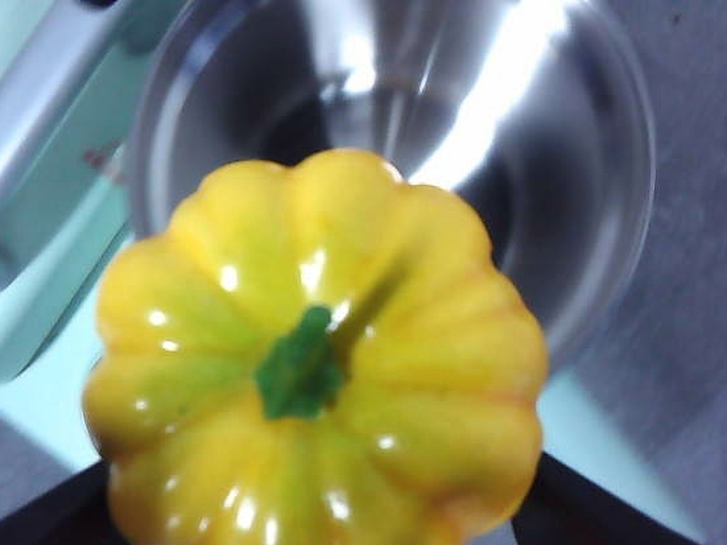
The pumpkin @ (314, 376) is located 39 millimeters from the end effector's fingertips.
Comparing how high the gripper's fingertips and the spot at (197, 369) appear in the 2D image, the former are lower.
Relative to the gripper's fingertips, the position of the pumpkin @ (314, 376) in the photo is higher.
